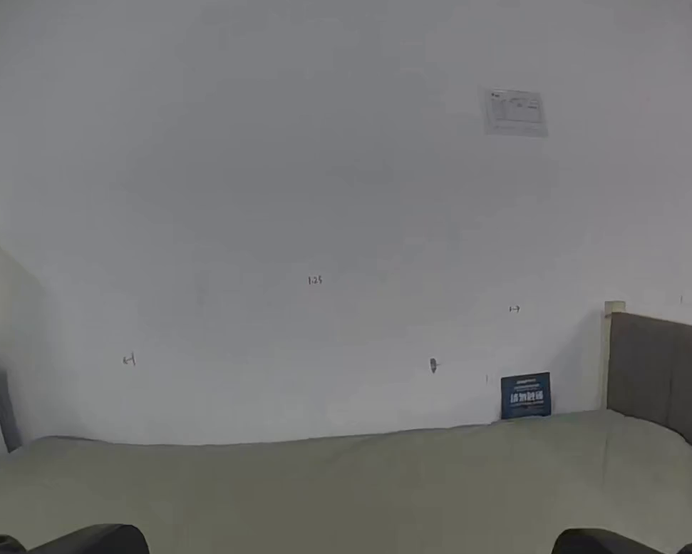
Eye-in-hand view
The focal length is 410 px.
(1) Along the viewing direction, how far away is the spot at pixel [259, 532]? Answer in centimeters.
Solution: 63.7
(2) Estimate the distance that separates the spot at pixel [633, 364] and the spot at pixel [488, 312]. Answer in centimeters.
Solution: 47.5
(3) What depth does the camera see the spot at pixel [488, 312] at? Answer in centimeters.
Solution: 119.1
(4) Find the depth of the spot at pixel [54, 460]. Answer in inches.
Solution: 37.1
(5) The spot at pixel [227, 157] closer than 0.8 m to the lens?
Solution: no
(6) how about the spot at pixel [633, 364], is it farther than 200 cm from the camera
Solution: no
